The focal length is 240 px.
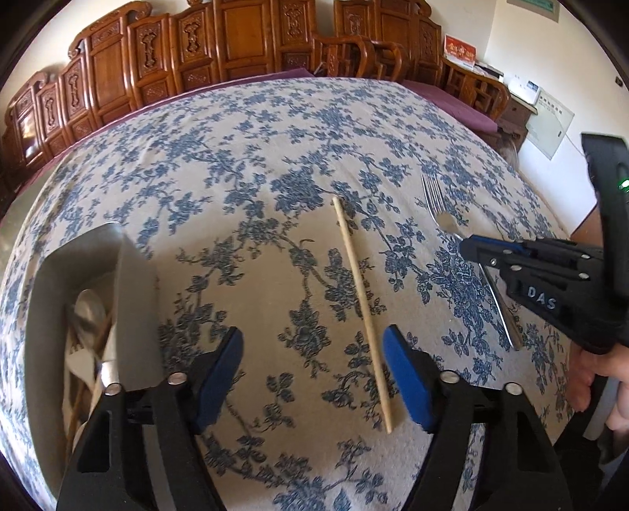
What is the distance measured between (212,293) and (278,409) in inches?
3.64

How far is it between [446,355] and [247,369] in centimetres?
13.5

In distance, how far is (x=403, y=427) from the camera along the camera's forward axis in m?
0.12

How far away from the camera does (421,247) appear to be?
19.4 cm

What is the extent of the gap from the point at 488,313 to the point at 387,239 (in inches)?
4.32

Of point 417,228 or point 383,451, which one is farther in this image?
point 417,228

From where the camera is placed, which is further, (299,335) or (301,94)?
(301,94)

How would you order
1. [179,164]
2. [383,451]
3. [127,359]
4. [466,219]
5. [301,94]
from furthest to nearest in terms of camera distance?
[301,94]
[179,164]
[466,219]
[383,451]
[127,359]

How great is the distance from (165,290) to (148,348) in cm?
5.5

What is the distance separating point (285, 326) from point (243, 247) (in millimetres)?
73

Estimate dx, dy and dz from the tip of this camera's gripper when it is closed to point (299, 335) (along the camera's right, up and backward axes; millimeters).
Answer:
(-9, -8, -20)

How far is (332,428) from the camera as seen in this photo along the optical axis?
0.12m

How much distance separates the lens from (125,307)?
0.346ft

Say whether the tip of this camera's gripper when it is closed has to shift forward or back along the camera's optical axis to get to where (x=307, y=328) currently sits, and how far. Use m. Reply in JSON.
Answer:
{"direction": "forward", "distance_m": 0.023}

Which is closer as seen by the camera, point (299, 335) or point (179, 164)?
point (299, 335)

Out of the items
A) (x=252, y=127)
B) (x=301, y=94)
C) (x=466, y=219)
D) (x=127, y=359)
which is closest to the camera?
(x=127, y=359)

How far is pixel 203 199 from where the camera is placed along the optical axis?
0.21m

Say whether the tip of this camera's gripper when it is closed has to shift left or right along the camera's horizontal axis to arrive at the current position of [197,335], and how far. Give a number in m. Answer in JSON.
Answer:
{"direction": "left", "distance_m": 0.078}

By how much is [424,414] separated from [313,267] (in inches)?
5.11

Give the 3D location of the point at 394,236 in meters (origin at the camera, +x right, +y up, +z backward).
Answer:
(0.069, 0.027, -0.198)

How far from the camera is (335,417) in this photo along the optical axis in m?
0.12

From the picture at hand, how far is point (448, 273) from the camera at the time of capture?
18.1cm

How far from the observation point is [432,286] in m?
0.17

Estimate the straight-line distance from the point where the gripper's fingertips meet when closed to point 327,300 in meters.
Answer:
0.04

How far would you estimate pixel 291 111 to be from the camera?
1.098ft

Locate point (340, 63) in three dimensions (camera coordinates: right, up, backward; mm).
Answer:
(97, 748, -651)

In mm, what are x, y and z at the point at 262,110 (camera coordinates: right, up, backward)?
(-87, 264, -338)
